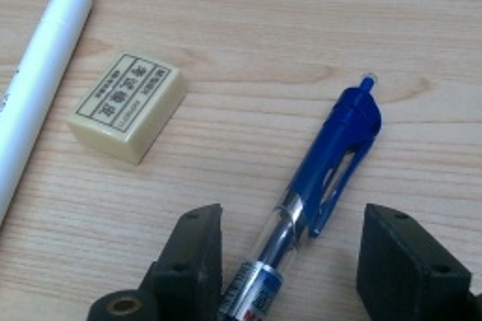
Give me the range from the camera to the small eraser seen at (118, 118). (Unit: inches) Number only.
4.7
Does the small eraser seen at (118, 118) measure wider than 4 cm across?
no
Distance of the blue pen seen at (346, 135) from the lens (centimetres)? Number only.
11.6
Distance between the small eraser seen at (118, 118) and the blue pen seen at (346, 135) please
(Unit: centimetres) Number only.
6.7
